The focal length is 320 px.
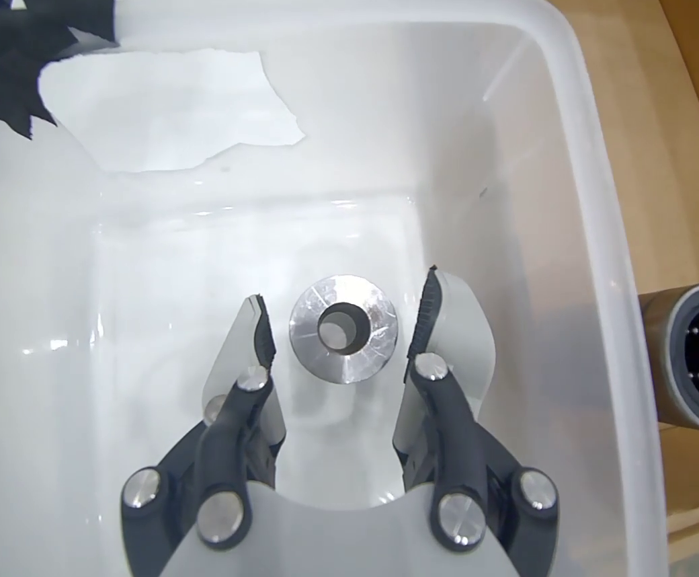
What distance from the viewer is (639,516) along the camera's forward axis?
0.06 metres

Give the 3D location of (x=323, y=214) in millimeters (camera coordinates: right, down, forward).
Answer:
(-14, -38, 167)

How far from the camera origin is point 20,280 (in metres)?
0.14

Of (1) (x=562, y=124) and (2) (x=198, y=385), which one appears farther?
(2) (x=198, y=385)

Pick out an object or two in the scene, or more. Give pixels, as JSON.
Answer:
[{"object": "silver flanged ring", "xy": [344, 335]}, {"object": "clear plastic bin", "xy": [581, 156]}]

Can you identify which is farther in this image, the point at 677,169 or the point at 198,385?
the point at 677,169

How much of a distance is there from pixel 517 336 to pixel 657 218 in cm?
16.0

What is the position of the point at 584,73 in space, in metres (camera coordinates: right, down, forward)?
(0.060, -0.055, 0.077)

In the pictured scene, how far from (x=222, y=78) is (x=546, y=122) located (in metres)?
0.09

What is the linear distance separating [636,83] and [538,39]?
18.7cm

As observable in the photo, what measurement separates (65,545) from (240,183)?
187mm

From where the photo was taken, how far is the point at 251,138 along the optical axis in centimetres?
11.8

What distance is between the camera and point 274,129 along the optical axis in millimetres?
115

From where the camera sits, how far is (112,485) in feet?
0.47

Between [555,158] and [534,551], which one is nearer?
[534,551]

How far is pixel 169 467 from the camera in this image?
0.07 metres

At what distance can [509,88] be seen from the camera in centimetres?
9.3

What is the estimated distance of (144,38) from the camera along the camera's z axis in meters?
0.08
